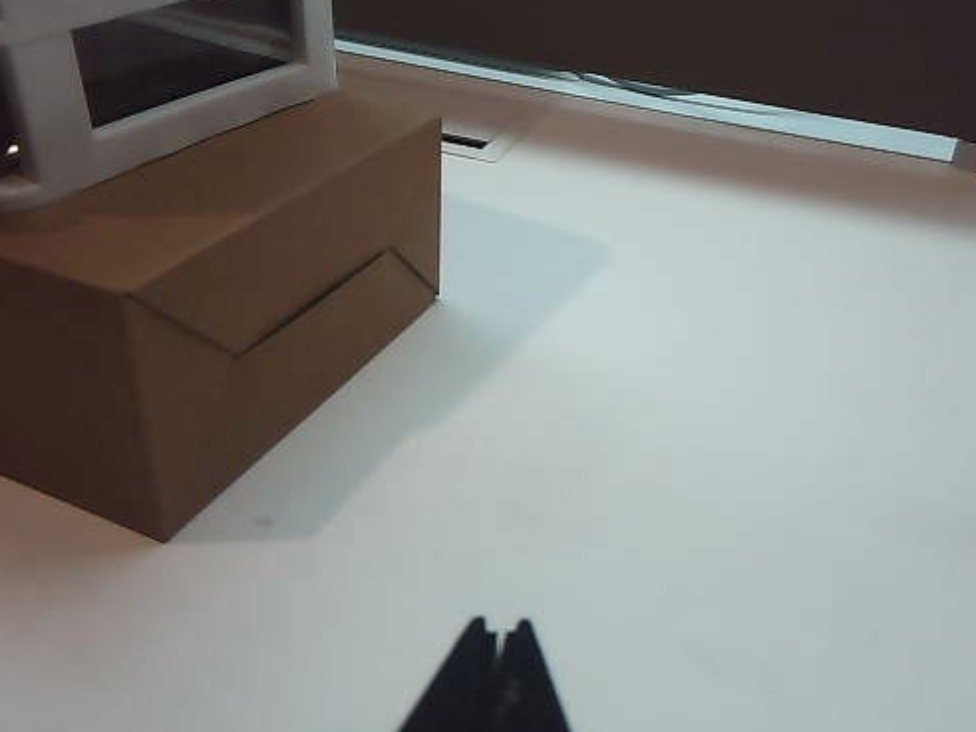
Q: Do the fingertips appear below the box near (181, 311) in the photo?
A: Yes
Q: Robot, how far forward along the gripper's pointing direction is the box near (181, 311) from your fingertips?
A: Around 15.6 centimeters
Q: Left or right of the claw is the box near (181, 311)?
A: Left
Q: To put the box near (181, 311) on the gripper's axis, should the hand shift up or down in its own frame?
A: Down
